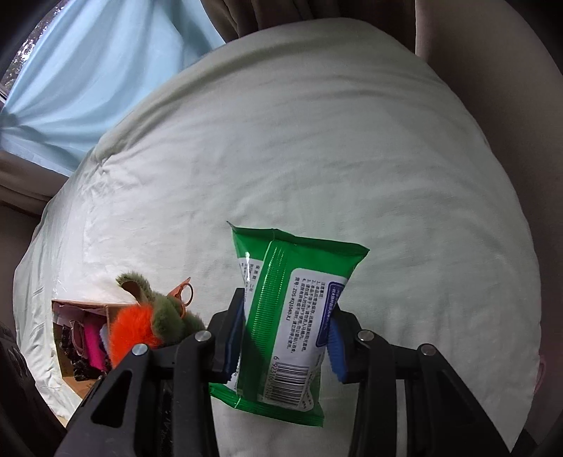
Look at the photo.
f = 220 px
Estimate the camera's range to the green wipes pack at (292, 316). 0.094 m
The spot at pixel (226, 200) or the spot at pixel (356, 146): which one is nearer the camera? the spot at pixel (356, 146)
is the spot at pixel (321, 128) further away than 0.6 m from cam
True or false? false
